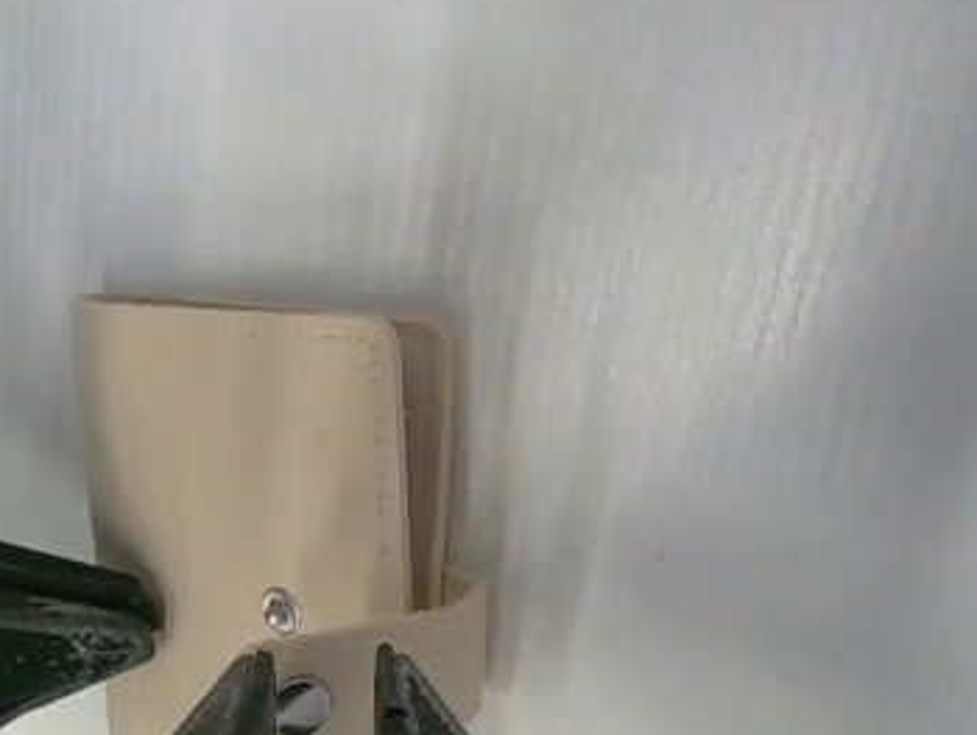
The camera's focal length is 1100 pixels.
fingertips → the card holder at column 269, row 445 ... 0.047 metres
